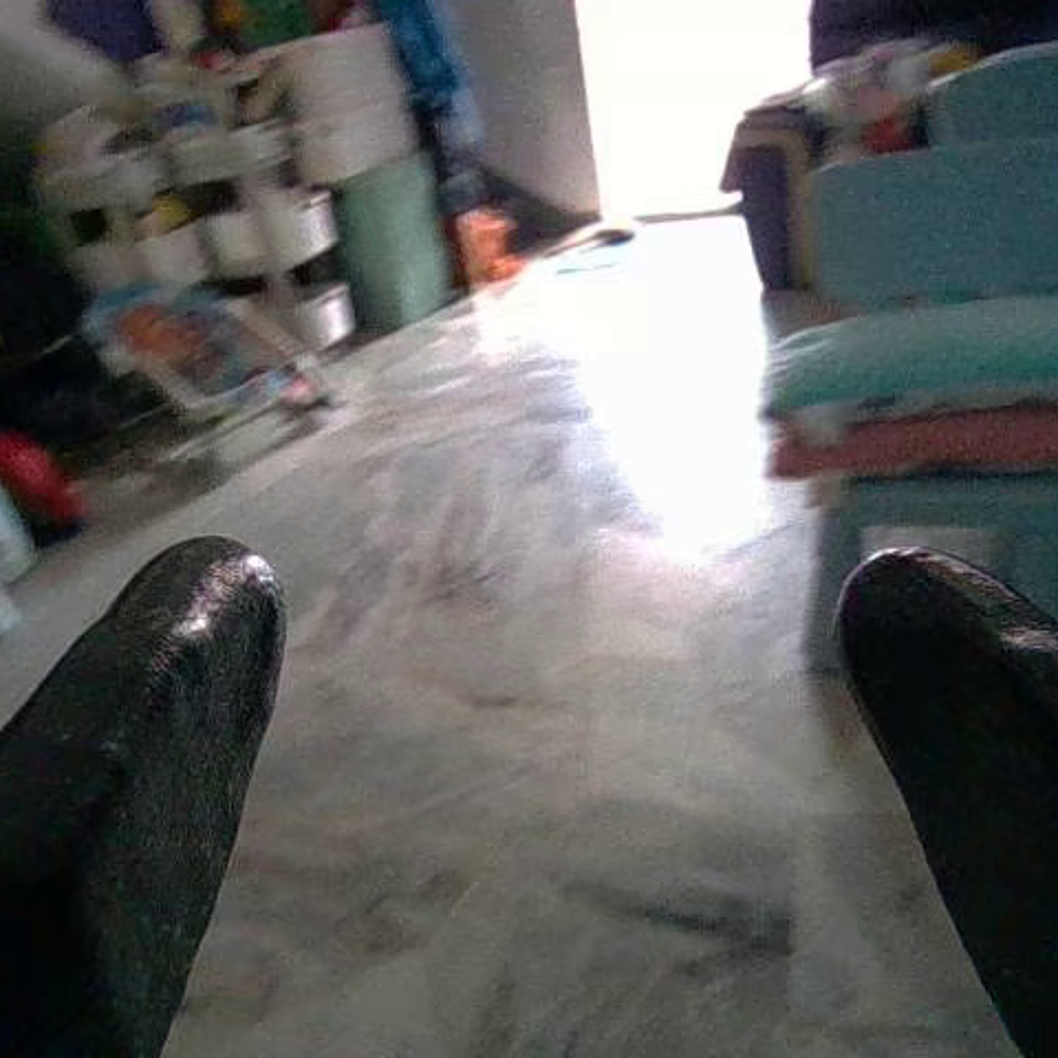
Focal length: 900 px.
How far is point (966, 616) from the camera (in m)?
0.085
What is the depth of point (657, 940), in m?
0.989
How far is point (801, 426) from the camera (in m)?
1.133
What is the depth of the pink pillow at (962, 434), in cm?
111.3
